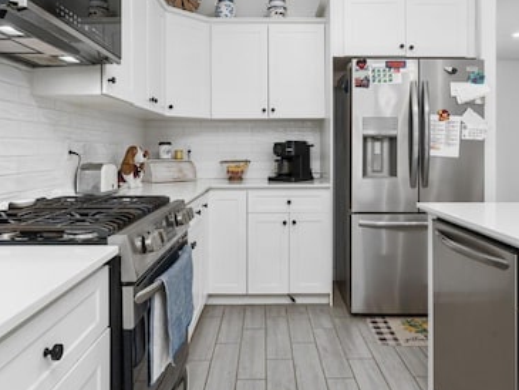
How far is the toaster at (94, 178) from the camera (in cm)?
215.8
